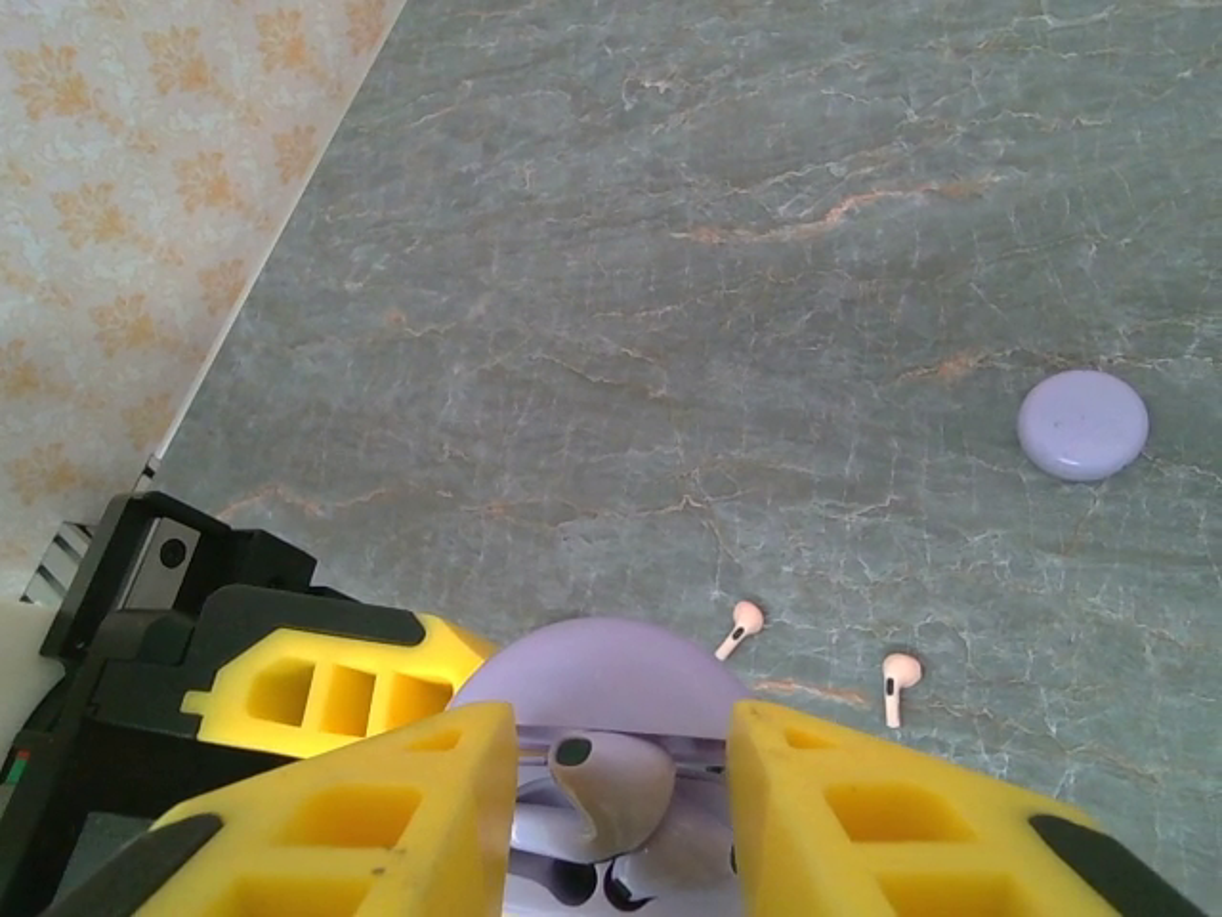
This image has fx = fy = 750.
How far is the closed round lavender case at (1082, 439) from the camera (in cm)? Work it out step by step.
Actual span ≈ 4.9 cm
Edges: (1082, 369), (1082, 480)
Span in the image = 480 − 369 = 111 px
Distance = focal length × actual span / span in the image = 750 × 4.9 / 111 = 33.1 cm
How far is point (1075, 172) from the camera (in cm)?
36.7
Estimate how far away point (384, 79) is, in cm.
63.0
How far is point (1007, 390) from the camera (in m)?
0.354
